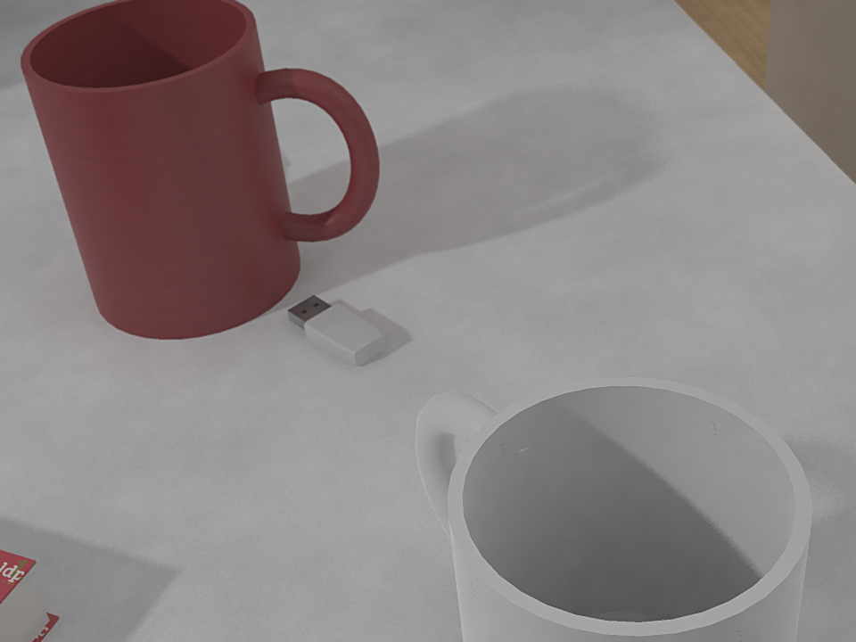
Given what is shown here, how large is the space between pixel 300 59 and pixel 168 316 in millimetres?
223

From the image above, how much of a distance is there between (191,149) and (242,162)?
0.02 meters

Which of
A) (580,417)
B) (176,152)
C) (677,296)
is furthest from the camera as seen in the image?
(677,296)

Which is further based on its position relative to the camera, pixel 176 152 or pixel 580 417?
pixel 176 152

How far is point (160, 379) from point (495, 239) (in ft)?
0.44

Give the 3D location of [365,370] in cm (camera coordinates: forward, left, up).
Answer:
(40.3, 2.1, -1.6)

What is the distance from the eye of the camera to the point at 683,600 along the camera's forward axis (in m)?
0.30

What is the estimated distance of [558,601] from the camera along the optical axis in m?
0.30

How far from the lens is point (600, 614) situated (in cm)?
30.9

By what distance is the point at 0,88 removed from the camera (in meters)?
0.61

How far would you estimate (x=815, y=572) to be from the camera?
0.32 m

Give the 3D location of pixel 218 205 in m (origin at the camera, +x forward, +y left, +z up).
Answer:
(0.401, 0.068, 0.038)

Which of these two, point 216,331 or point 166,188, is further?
point 216,331

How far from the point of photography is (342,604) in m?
0.33

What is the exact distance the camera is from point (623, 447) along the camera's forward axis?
0.28m

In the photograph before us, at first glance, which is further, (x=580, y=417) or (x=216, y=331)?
(x=216, y=331)

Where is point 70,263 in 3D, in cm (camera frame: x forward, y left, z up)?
(47.2, 13.7, 2.2)

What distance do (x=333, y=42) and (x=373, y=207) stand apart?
0.533 feet

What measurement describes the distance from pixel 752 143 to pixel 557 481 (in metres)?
0.26

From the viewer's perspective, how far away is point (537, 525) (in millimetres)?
284

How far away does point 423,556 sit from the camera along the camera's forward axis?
0.34 m

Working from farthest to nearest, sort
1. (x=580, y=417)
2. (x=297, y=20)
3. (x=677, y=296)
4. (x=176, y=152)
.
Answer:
(x=297, y=20) > (x=677, y=296) > (x=176, y=152) > (x=580, y=417)

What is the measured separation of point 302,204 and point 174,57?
0.08 meters
